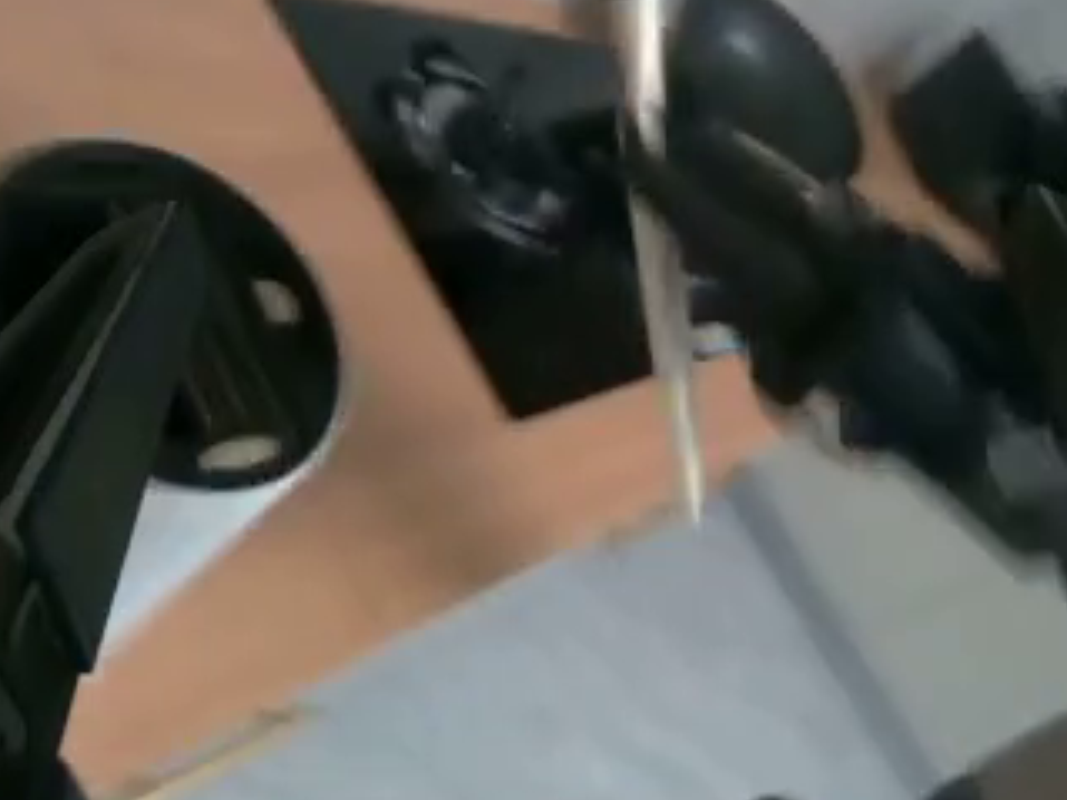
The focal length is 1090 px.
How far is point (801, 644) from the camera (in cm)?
228.2
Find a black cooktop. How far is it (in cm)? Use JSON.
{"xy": [476, 102], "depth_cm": 100.7}
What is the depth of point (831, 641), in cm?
222.4
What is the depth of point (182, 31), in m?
0.759
